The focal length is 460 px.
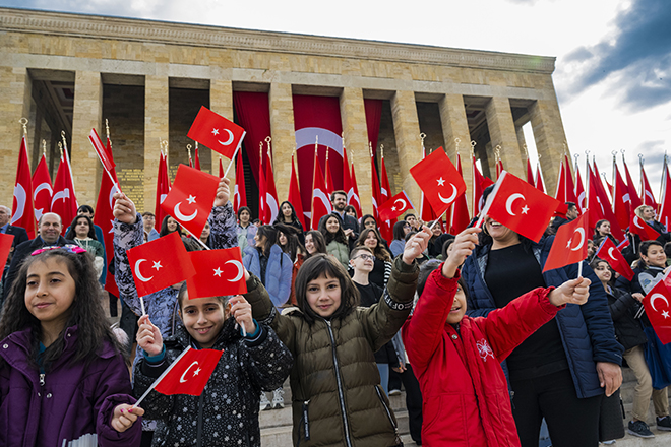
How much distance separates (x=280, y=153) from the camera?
16188mm

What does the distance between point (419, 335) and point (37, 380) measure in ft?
5.43

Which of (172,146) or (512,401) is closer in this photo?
(512,401)

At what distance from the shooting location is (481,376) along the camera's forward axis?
2260mm

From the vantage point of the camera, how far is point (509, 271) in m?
2.84

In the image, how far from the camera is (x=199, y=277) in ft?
7.20

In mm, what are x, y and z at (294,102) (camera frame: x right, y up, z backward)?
(-1621, 4784, -17839)

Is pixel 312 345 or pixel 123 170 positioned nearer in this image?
pixel 312 345

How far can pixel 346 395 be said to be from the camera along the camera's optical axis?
223cm

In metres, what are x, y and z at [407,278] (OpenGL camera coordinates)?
(0.35, -0.27, -2.22)

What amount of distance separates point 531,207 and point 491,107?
1862 centimetres

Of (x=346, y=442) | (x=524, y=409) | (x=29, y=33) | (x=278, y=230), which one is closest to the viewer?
(x=346, y=442)

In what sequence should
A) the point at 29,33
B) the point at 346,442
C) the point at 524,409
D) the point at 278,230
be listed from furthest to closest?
the point at 29,33 → the point at 278,230 → the point at 524,409 → the point at 346,442

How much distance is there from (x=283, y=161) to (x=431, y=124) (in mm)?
9221

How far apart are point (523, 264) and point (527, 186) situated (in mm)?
604

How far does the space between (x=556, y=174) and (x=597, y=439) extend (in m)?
18.4

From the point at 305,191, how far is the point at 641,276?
12158 mm

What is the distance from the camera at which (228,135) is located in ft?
11.6

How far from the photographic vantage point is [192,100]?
18689 millimetres

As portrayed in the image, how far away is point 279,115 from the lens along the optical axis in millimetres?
16603

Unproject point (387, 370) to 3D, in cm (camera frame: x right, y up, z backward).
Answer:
(46, -129, -407)

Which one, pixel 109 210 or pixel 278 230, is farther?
pixel 109 210

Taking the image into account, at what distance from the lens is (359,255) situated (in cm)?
379
